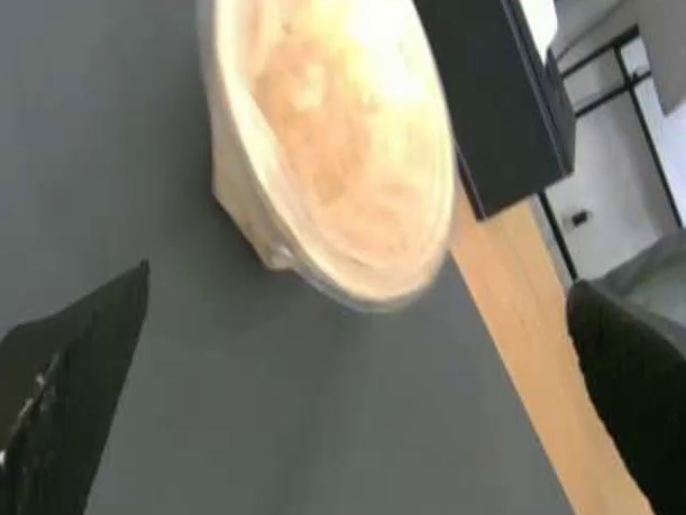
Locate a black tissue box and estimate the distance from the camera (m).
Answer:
(494, 85), 0.493 m

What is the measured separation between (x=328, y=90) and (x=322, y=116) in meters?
0.01

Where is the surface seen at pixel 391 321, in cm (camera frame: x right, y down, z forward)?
(3.1, 3.2, 36.1)

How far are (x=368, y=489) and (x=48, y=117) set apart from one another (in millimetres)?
209

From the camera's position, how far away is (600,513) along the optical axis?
2.049 ft

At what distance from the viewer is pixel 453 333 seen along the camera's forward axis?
43.1cm

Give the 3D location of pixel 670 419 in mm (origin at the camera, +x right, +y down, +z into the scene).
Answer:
(57, 21, 96)

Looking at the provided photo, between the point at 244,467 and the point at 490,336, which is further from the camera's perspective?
the point at 490,336

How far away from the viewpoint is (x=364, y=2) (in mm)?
325

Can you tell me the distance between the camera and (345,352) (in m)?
0.31

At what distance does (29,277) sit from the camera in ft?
0.59

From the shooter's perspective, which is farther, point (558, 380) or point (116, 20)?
point (558, 380)

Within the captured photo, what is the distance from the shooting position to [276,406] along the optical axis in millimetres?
258

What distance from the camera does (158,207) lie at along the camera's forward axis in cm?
23.3

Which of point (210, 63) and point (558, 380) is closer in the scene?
point (210, 63)

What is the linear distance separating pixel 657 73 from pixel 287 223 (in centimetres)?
172.4

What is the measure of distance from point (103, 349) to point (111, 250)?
115 millimetres

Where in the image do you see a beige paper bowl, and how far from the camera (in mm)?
(326, 108), 306 mm

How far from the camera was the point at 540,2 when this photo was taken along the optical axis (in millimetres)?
527
